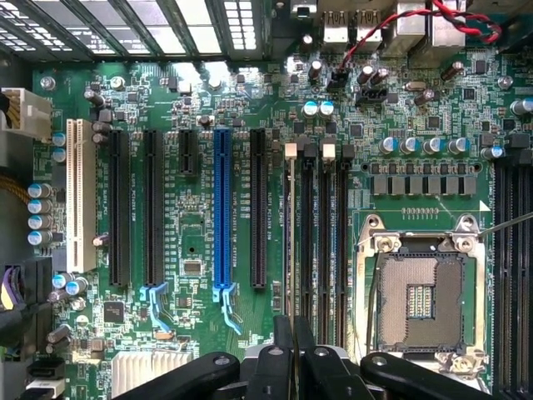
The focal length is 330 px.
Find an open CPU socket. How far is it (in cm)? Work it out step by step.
Position in the image: (416, 304)
Endpoints: (356, 296), (485, 296)
Apparent span = 485 − 356 = 129 px
Physical span ≈ 7.7 cm
Depth = focal length × physical span / apparent span = 330 × 7.7 / 129 = 19.7 cm
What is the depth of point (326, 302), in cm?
19.3
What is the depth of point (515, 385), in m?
0.19
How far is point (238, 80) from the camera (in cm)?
19.5
